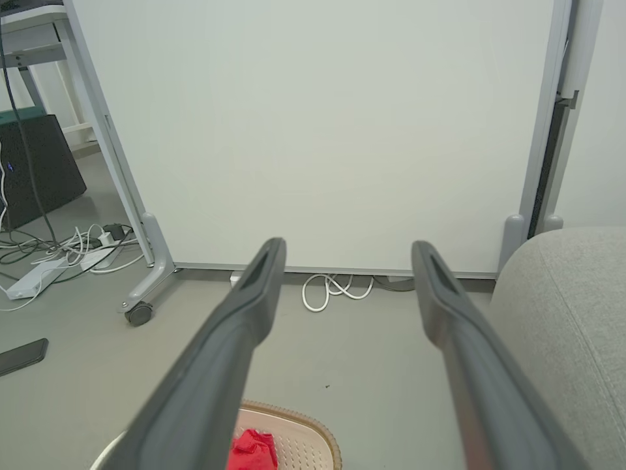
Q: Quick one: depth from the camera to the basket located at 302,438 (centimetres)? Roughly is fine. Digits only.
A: 44
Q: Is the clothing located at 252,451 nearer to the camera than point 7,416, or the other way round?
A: clothing located at 252,451
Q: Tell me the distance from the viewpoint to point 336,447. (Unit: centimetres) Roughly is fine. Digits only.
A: 39
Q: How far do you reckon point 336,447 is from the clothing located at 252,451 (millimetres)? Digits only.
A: 138
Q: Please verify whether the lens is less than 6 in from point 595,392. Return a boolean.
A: False
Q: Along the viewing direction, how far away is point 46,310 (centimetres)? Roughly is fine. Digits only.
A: 104
